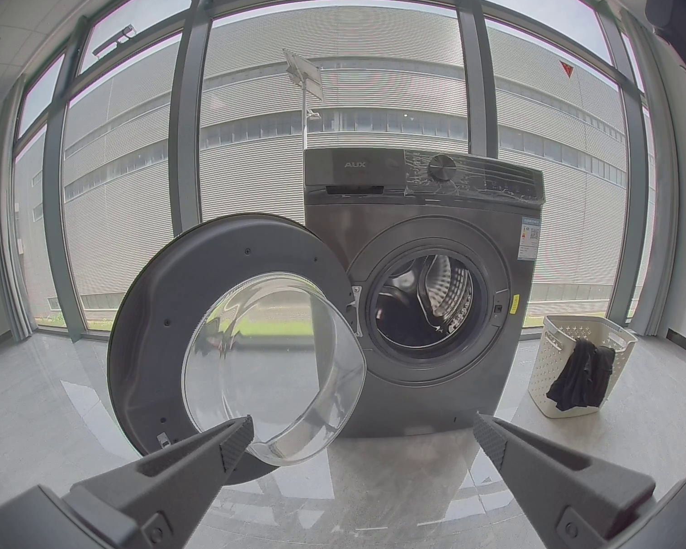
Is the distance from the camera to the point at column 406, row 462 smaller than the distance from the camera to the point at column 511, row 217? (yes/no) No
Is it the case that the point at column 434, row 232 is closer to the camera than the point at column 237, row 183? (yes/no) Yes
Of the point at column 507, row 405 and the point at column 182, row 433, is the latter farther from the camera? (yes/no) No
